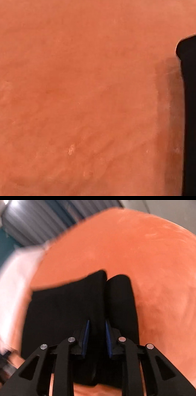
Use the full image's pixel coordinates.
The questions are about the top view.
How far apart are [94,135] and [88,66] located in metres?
0.111

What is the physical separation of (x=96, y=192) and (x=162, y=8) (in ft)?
1.237

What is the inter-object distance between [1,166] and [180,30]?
0.327 meters

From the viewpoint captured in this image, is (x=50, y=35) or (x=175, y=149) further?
(x=50, y=35)

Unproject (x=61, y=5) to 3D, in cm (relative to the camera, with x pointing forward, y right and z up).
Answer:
(46.0, -7.5, 20.3)

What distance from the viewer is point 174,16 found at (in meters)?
0.385

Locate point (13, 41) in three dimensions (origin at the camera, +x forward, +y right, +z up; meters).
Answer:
(0.371, -0.145, 0.104)

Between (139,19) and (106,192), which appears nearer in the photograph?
(106,192)

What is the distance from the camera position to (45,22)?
407mm

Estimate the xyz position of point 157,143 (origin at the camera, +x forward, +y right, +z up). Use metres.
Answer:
(0.197, 0.054, -0.040)

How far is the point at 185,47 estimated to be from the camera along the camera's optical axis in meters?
0.246

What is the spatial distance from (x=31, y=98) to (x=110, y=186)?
0.144 m

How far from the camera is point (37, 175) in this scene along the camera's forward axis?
180 mm

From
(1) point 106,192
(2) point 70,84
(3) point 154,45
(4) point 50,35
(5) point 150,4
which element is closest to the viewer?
(1) point 106,192

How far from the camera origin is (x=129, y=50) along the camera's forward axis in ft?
1.014

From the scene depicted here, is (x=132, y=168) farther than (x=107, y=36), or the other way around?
(x=107, y=36)

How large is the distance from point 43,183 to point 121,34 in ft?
0.832

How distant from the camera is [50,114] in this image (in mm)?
235

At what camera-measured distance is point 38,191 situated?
0.555ft

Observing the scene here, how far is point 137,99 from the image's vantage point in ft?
0.791

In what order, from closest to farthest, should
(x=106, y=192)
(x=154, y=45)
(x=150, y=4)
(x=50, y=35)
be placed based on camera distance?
1. (x=106, y=192)
2. (x=154, y=45)
3. (x=50, y=35)
4. (x=150, y=4)

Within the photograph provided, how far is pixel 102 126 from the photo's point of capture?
0.712 ft

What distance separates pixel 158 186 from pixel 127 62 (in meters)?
0.168
